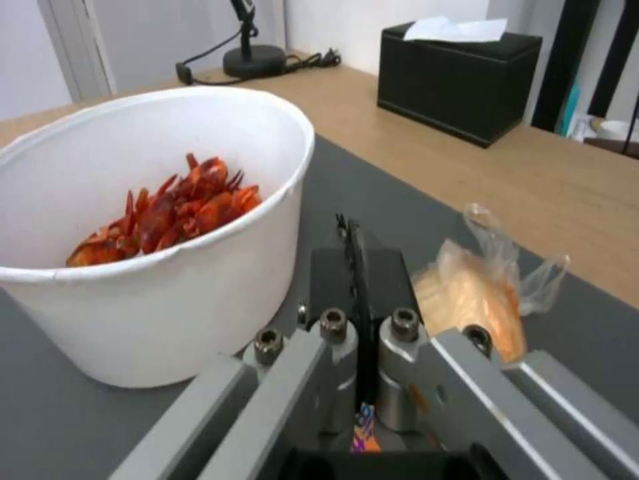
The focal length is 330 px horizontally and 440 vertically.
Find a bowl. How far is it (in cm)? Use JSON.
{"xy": [140, 321], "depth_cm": 18.2}
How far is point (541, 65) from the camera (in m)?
0.609
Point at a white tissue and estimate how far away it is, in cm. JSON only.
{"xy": [440, 29], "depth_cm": 48.6}
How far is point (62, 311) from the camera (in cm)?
16.8
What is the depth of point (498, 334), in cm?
18.9
